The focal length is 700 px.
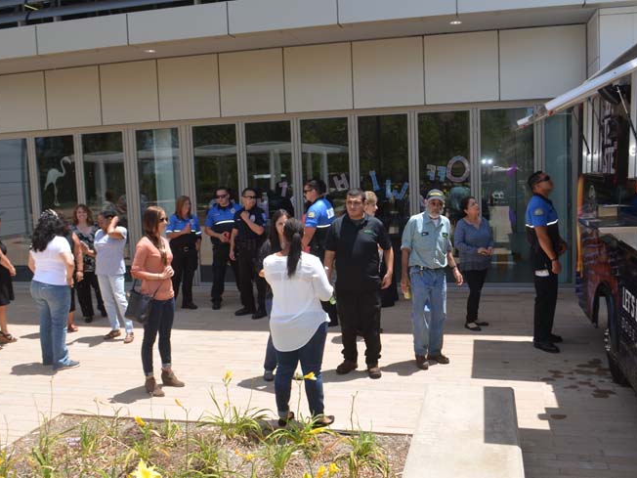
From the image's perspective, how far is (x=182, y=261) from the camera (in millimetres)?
10692

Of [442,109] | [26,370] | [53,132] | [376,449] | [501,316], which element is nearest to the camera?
[376,449]

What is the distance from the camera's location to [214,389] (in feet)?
22.3

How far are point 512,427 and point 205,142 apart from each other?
8.94 meters

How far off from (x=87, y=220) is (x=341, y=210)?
4.13m

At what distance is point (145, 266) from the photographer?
21.4ft

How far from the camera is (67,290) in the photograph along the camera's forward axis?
302 inches

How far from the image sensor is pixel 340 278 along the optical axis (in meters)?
6.86

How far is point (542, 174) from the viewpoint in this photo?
25.3 ft

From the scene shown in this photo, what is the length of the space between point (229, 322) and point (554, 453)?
5.70m

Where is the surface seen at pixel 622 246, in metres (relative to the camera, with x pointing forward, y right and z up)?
(5.66, 2.46, -0.06)

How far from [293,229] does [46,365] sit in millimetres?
4159

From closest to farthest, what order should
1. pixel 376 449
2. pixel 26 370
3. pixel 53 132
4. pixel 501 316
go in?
pixel 376 449
pixel 26 370
pixel 501 316
pixel 53 132

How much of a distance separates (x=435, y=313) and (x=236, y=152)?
6161 millimetres

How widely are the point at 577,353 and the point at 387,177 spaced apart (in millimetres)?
4892

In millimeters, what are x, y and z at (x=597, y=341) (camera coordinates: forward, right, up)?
(8042, 3198, -1176)

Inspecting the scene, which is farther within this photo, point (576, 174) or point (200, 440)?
point (576, 174)

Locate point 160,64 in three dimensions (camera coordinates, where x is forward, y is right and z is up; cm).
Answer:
(1234, -279, 309)

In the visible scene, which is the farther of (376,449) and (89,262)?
(89,262)

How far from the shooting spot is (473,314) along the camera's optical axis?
889 centimetres

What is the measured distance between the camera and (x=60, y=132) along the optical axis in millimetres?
13262

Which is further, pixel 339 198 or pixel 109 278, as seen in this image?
pixel 339 198

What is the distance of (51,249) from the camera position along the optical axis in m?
7.55
